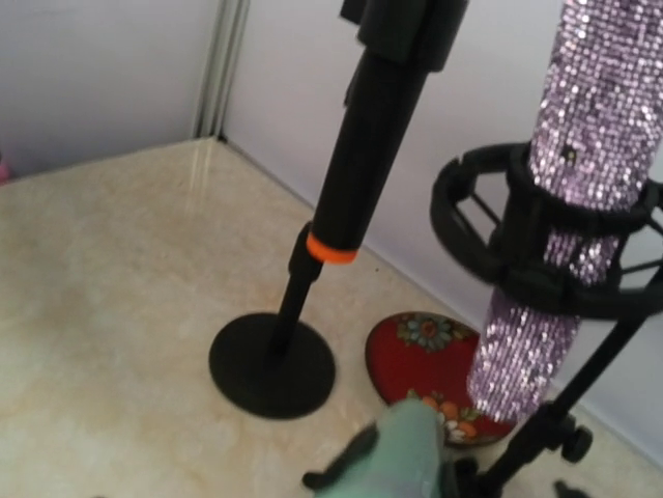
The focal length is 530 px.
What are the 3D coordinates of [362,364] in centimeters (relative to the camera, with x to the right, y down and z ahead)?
(3.3, 10.7, 48.6)

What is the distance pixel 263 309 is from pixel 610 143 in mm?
402

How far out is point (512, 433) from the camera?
464mm

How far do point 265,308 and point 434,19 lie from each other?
0.343 meters

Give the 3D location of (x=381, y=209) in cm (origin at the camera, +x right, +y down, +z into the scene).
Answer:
(6.8, -4.9, 64.6)

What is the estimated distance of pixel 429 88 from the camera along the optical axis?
1.825 feet

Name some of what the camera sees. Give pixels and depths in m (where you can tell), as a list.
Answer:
- red flowered plate (430,358): 0.507 m
- orange ring (333,253)

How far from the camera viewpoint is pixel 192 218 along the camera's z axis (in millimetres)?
592

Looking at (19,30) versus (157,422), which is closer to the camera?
(157,422)

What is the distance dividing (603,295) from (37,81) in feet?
2.037

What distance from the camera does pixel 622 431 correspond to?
51.0cm

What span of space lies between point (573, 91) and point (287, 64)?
587 millimetres

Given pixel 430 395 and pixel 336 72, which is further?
pixel 336 72

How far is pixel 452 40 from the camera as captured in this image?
0.245 metres

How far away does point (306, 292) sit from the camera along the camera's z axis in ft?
1.302

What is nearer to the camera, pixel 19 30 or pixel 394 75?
pixel 394 75

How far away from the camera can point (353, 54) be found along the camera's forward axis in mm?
607

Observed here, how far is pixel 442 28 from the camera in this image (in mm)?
234
